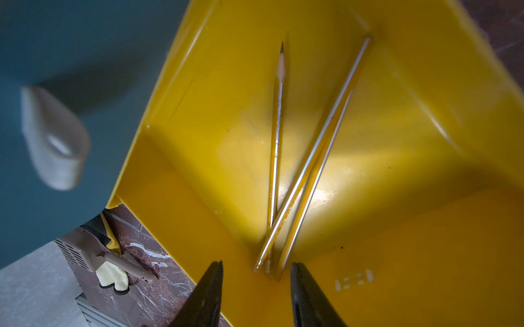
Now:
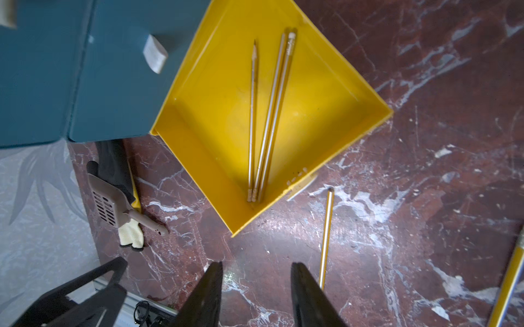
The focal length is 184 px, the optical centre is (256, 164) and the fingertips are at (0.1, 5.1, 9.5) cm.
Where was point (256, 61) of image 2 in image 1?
[285, 83]
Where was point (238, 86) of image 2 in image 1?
[250, 118]
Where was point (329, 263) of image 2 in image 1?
out of view
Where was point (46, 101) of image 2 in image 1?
out of view
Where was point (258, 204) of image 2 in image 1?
[276, 282]
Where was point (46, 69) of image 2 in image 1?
out of view
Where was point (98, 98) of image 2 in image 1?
out of view
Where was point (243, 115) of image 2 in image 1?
[258, 161]
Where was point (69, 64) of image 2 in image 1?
out of view
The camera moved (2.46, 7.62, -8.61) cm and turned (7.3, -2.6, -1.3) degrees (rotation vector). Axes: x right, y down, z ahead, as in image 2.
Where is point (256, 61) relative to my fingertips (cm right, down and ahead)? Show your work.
Same point in image 1: (285, 83)
Lens distortion: small, but non-square pixels can throw off triangulation
Depth by eye ≈ 21.4 cm
Right of the camera ≈ 0.1 cm
Down from the camera ≈ -11.2 cm
Offset = (right, down, depth) - fingertips = (0.1, -11.2, 21.4) - (0.1, 5.1, 9.5) = (0.0, -16.3, 11.9) cm
Is that point where the fingertips would close? no
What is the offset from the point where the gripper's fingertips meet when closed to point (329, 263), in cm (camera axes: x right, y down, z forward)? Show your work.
Same point in image 1: out of view, so can't triangulate
Depth by eye ≈ 23.6 cm
Right of the camera ≈ 9.4 cm
Down from the camera ≈ 11.9 cm
Offset = (right, down, depth) - fingertips = (9.4, 11.9, 23.6) - (0.1, 5.1, 9.5) = (9.3, 6.8, 14.1) cm
Is that point where the fingertips would close? no
